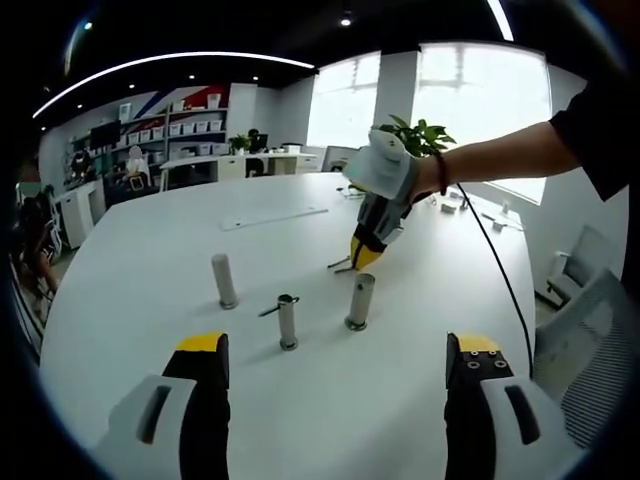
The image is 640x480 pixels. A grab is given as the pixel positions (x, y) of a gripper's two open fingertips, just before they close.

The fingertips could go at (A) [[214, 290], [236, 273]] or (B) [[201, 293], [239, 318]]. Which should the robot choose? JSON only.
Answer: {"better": "A", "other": "misses"}

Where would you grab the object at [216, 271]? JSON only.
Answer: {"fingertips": [[207, 284], [240, 277]]}

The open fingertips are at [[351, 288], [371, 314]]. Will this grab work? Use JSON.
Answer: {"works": true}

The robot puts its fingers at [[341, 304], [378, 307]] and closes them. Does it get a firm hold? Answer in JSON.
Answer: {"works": true}

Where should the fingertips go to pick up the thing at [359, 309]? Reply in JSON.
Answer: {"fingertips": [[341, 297], [379, 306]]}

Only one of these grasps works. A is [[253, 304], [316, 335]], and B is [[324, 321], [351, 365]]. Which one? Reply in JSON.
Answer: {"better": "A", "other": "misses"}

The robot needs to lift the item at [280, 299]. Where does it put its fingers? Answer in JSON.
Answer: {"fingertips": [[253, 321], [308, 323]]}

